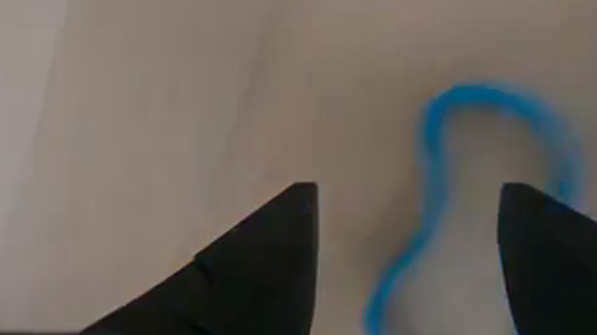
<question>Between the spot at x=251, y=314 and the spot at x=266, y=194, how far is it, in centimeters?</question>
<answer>About 7.3 centimetres.</answer>
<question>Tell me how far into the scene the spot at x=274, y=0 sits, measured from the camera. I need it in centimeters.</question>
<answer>Estimated at 12.6 centimetres.</answer>
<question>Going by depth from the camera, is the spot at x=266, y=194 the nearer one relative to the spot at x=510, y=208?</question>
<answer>no</answer>
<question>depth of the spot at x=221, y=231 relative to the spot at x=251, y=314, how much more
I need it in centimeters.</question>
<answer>About 7.8 centimetres.</answer>
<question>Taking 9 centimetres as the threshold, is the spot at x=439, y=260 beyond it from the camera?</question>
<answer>yes</answer>
